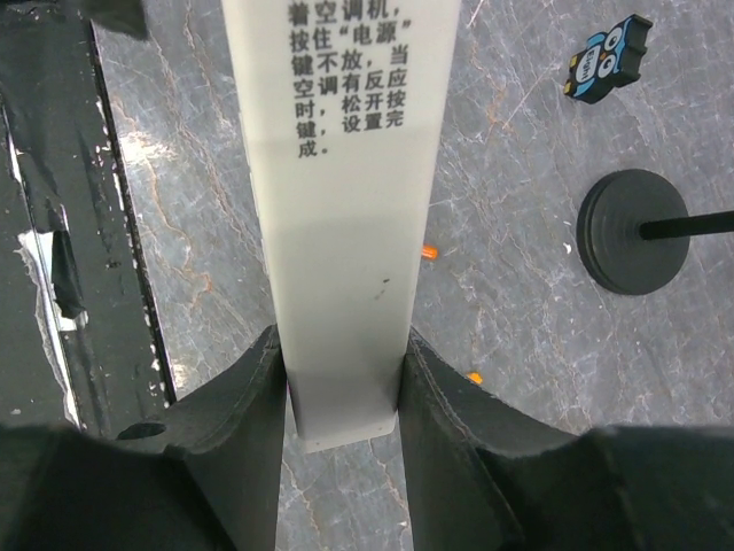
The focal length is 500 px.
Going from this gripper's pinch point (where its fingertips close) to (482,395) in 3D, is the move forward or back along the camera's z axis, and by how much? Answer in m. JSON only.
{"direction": "back", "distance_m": 0.058}

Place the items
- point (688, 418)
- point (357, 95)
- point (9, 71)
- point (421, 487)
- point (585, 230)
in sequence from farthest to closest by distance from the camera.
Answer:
point (688, 418)
point (585, 230)
point (9, 71)
point (421, 487)
point (357, 95)

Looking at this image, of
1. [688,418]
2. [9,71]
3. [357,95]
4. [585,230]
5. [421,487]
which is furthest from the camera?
[688,418]

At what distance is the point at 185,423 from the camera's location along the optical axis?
0.245ft

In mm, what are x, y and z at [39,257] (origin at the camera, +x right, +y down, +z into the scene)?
(-224, -12, 328)

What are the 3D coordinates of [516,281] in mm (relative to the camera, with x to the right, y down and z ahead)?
(130, 5, 437)

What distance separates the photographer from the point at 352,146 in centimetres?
6.9

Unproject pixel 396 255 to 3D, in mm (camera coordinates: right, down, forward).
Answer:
(5, -4, 88)

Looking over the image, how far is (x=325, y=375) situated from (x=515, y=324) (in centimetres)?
35.4

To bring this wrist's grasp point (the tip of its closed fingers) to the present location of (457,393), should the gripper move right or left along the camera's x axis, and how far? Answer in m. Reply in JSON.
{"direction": "right", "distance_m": 0.024}

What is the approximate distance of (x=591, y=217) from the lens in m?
0.441

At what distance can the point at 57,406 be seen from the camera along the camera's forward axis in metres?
0.334

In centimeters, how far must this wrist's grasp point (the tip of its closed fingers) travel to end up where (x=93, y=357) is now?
27.0

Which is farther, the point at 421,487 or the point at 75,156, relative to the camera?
the point at 75,156

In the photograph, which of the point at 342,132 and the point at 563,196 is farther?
the point at 563,196

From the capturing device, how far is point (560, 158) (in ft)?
1.465

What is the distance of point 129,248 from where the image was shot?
0.347 m

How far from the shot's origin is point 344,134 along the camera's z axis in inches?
2.65

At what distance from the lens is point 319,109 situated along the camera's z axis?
0.064 meters

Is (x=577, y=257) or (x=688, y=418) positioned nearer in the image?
(x=577, y=257)

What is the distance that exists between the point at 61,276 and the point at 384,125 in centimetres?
34.2

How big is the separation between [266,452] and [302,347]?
22mm

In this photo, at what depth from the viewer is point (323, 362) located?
0.355 feet

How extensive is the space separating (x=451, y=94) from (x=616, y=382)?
0.304 meters

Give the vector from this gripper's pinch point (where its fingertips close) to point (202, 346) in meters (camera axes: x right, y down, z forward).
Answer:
(-0.115, 0.035, 0.214)

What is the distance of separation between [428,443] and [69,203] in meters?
0.339

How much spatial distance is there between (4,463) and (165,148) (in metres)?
0.360
